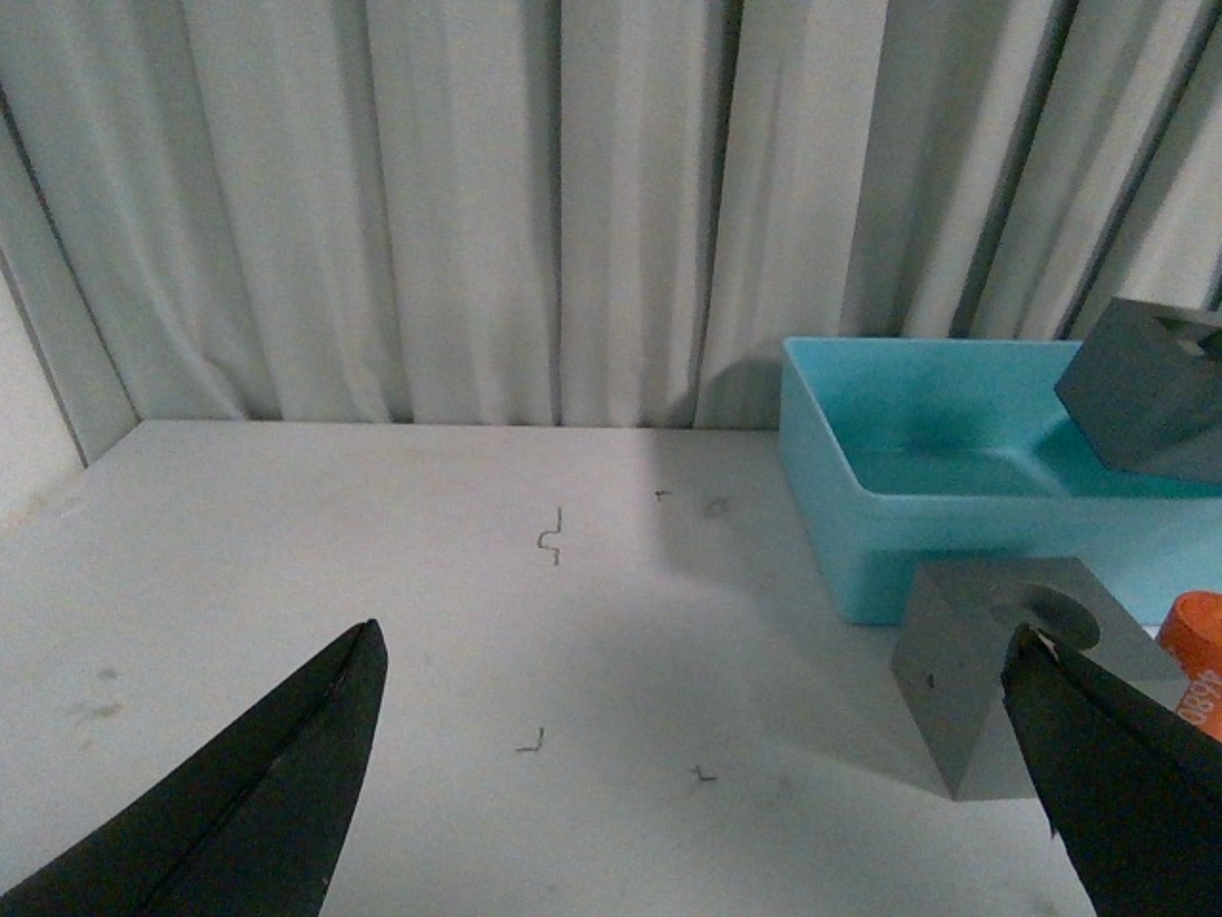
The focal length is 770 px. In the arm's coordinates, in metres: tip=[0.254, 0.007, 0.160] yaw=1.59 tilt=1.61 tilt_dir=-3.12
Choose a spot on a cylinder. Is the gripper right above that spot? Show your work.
Cylinder: pixel (1200, 648)
Where the gripper would land: below the image
Offset right in the image ~ 0.278 m
Offset up in the image ~ 0.199 m
Image right, in the arm's axes = (cos(yaw), sin(yaw)) = (cos(1.59), sin(1.59)) = (-0.019, 1.000)
Image up, in the arm's axes = (-sin(yaw), cos(yaw)) = (-1.000, -0.019)
Move = offset right * image right + offset up * image up = 0.278 * (-0.019, 1.000) + 0.199 * (-1.000, -0.019) = (-0.204, 0.274) m
Goal = tip + move = (0.254, 0.007) + (-0.204, 0.274) = (0.050, 0.281) m
Distance to move = sqrt((-0.204)**2 + 0.274**2) = 0.342 m
Lined up (within 0.02 m)? 0.342 >= 0.02, so no
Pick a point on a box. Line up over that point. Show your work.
Box: pixel (898, 514)
Where the gripper would land: below the image
Offset right in the image ~ 0.158 m
Offset up in the image ~ 0.285 m
Image right, in the arm's axes = (cos(yaw), sin(yaw)) = (cos(1.59), sin(1.59)) = (-0.019, 1.000)
Image up, in the arm's axes = (-sin(yaw), cos(yaw)) = (-1.000, -0.019)
Move = offset right * image right + offset up * image up = 0.158 * (-0.019, 1.000) + 0.285 * (-1.000, -0.019) = (-0.288, 0.153) m
Goal = tip + move = (0.254, 0.007) + (-0.288, 0.153) = (-0.034, 0.160) m
Distance to move = sqrt((-0.288)**2 + 0.153**2) = 0.326 m
Already lined up (within 0.02 m)? 0.326 >= 0.02, so no
